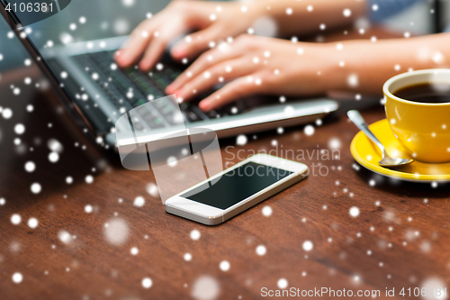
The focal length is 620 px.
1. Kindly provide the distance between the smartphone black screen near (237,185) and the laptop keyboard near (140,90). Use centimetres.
18.7 cm.
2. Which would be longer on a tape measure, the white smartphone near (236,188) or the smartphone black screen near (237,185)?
The white smartphone.
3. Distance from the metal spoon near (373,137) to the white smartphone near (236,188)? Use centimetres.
14.8 cm.
